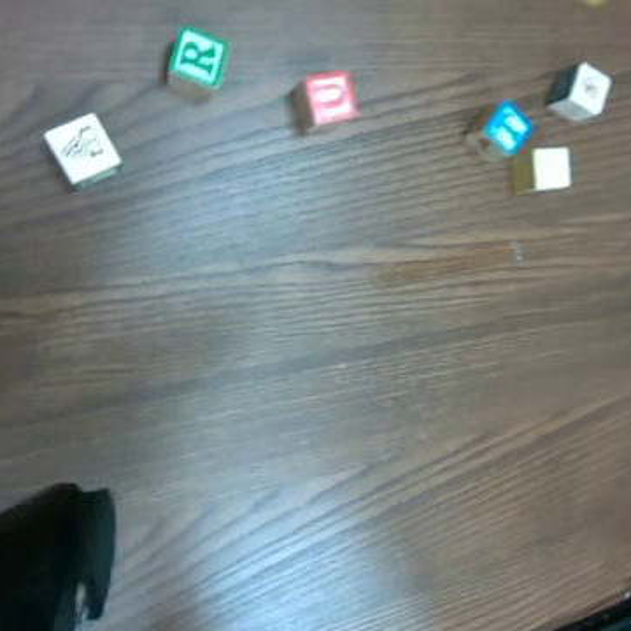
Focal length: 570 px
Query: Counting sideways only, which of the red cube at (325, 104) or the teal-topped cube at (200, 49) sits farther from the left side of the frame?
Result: the red cube
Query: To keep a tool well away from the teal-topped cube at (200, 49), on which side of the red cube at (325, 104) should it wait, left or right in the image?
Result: right
